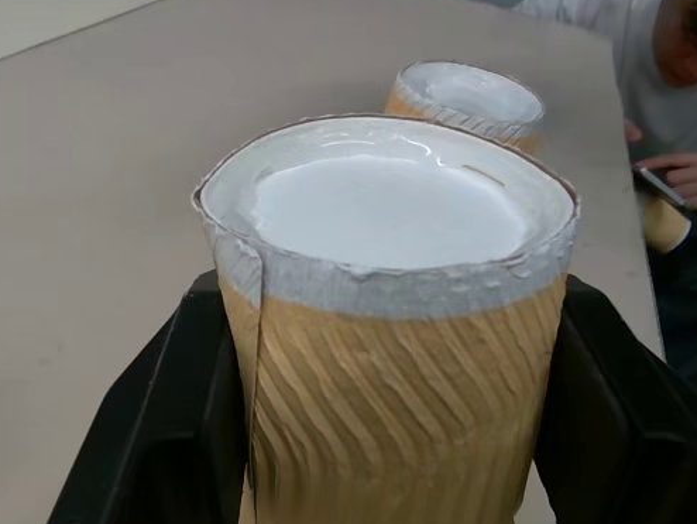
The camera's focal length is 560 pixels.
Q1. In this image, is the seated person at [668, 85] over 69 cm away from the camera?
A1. Yes

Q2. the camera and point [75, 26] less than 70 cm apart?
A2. Yes

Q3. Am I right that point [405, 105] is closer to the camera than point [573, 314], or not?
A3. No

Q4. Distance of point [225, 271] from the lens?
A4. 6.7 cm

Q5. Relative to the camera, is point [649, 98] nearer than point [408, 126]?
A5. No

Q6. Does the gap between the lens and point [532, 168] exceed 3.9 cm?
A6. Yes

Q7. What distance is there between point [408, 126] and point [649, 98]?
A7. 96.6 cm

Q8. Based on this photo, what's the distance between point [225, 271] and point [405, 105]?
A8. 14.2 cm

